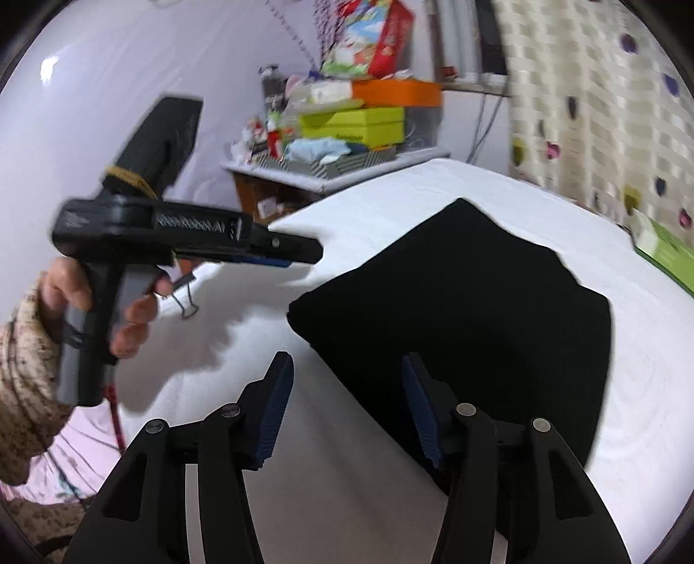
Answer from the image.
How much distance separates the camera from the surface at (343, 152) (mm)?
527 millimeters
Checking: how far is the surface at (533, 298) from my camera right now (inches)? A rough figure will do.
7 inches
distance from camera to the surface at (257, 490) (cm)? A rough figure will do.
11 centimeters
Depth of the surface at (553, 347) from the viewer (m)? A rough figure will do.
0.14 meters
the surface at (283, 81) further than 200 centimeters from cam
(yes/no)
no
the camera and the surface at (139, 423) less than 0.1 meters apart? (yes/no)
no
